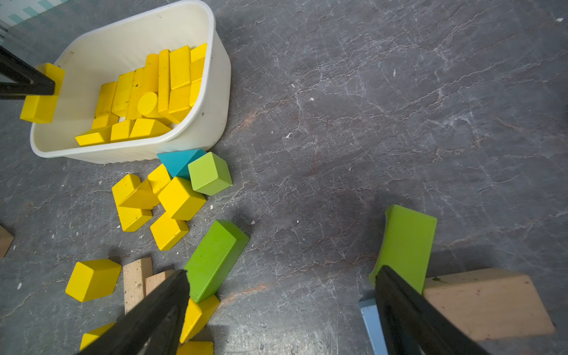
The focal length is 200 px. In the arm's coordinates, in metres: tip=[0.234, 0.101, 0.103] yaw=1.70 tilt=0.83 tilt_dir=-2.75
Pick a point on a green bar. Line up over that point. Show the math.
Green bar: at (215, 258)
Where the gripper would land: (308, 265)
Error right in the picture: about -0.078 m
Error up in the picture: about 0.006 m
Picture right, in the arm's axes = (cos(yaw), sin(yaw)) = (cos(1.70), sin(1.70)) = (-0.129, 0.992)
Picture up, in the arm's axes = (-sin(yaw), cos(yaw)) = (-0.992, -0.129)
Move = error right * picture right + error up * picture up = -0.078 * (-0.129, 0.992) + 0.006 * (-0.992, -0.129) = (0.004, -0.078) m
Target = tip + move = (0.234, 0.101) + (0.004, -0.078) = (0.238, 0.023) m
Distance to move = sqrt(0.004^2 + (-0.078)^2) = 0.078 m
Lined up before the move (within 0.02 m)? 0.078 >= 0.02, so no
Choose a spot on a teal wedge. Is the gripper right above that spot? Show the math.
Teal wedge: at (180, 161)
Where the gripper would land: (308, 265)
Error right in the picture: about -0.129 m
Error up in the picture: about 0.095 m
Picture right, in the arm's axes = (cos(yaw), sin(yaw)) = (cos(1.70), sin(1.70)) = (-0.129, 0.992)
Picture up, in the arm's axes = (-sin(yaw), cos(yaw)) = (-0.992, -0.129)
Move = error right * picture right + error up * picture up = -0.129 * (-0.129, 0.992) + 0.095 * (-0.992, -0.129) = (-0.078, -0.140) m
Target = tip + move = (0.234, 0.101) + (-0.078, -0.140) = (0.156, -0.039) m
Distance to move = sqrt((-0.078)^2 + (-0.140)^2) = 0.160 m
Lined up (within 0.02 m)? 0.160 >= 0.02, so no
